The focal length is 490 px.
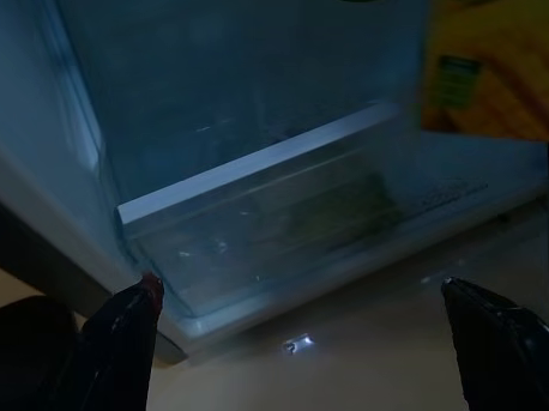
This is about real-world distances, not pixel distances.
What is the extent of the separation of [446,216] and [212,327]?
261 millimetres

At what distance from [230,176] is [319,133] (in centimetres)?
5.9

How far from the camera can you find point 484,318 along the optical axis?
88 mm

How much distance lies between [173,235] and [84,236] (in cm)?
9.1

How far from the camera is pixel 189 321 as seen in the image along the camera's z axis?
478 mm

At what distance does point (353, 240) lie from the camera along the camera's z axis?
0.471 meters

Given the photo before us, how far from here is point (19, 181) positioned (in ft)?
0.587

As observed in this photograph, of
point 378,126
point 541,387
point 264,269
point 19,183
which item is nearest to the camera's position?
point 541,387

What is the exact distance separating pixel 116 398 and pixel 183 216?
9.04 inches

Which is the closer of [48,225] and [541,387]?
[541,387]

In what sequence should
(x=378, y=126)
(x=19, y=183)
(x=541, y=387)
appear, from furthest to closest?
(x=378, y=126), (x=19, y=183), (x=541, y=387)

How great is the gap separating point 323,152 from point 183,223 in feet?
0.319

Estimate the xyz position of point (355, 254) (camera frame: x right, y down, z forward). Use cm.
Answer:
(8.2, 5.0, 49.3)

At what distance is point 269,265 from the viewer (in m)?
0.438

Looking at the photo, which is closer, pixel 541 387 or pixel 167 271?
pixel 541 387

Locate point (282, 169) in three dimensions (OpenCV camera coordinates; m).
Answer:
(0.005, -0.022, 0.300)

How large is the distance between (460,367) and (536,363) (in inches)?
1.13

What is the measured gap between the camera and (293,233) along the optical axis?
0.396 m

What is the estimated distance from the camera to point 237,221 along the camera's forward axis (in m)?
0.335

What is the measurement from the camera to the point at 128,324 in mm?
84

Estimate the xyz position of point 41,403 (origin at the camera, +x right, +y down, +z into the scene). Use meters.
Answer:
(-0.033, 0.028, 0.066)

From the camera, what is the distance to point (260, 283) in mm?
468

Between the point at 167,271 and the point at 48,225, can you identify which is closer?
the point at 48,225
